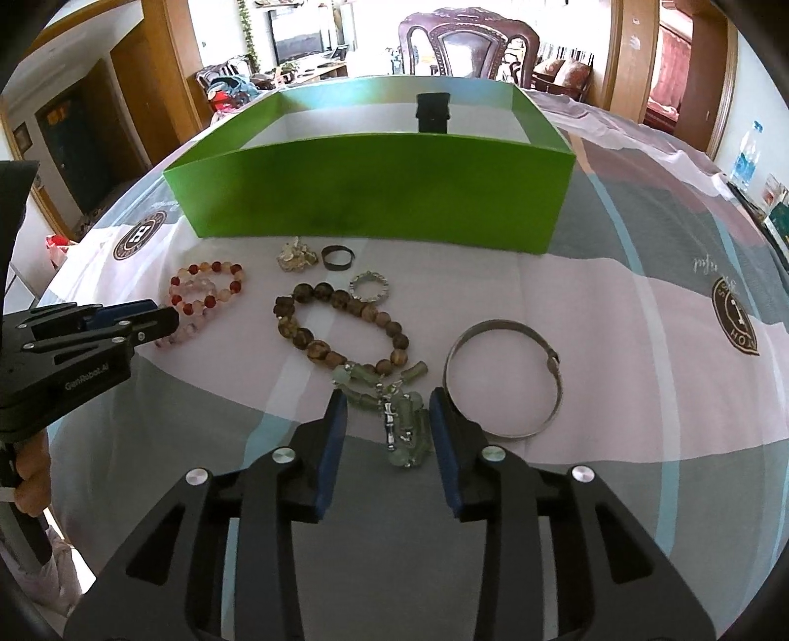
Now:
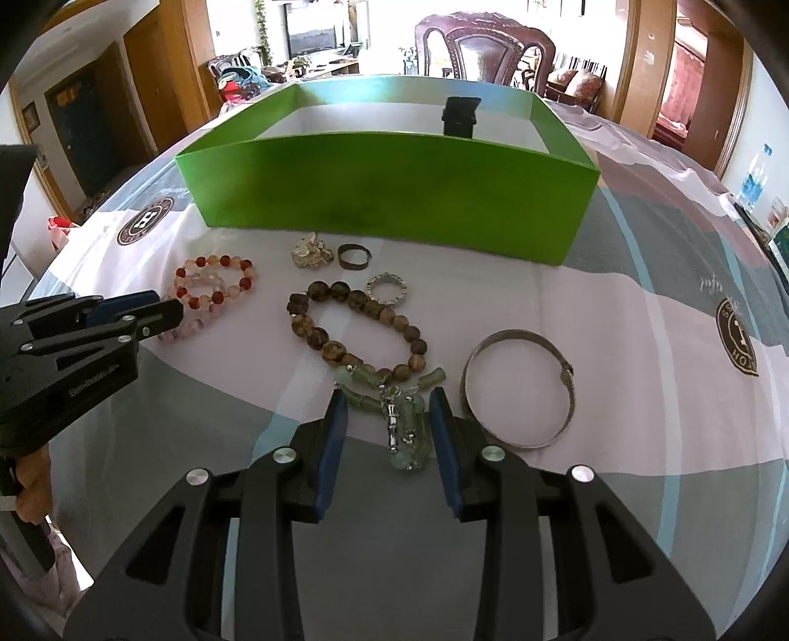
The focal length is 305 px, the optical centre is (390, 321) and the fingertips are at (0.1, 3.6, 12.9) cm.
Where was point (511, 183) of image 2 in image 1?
[485, 175]
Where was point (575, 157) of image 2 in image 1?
[553, 144]
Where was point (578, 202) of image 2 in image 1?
[557, 189]
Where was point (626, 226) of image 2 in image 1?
[614, 211]
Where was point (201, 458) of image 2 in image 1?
[199, 458]
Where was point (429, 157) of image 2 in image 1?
[407, 155]
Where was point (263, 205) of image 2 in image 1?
[250, 213]
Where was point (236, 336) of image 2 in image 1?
[228, 339]
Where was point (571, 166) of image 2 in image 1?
[548, 153]
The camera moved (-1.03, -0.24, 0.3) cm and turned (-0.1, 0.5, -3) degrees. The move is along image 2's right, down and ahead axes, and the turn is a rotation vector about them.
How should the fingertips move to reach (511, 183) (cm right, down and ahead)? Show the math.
In image 1: (485, 175)
Lens distortion: too large to triangulate
Depth ≈ 13.8 cm
Right of the camera ≈ 6.3 cm
Down from the camera ≈ -7.2 cm
From the fingertips = (right, down, depth) - fingertips = (6.3, -7.2, 13.8) - (0.1, 3.6, 12.9) = (6.2, -10.8, 0.9) cm
Between the fingers? no
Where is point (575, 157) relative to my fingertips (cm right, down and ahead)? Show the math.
In image 1: (553, 144)
Lens distortion: too large to triangulate
Depth ≈ 14.4 cm
Right of the camera ≈ 11.6 cm
Down from the camera ≈ -10.2 cm
From the fingertips = (right, down, depth) - fingertips = (11.6, -10.2, 14.4) - (0.1, 3.6, 12.9) = (11.5, -13.8, 1.5) cm
Between the fingers? no
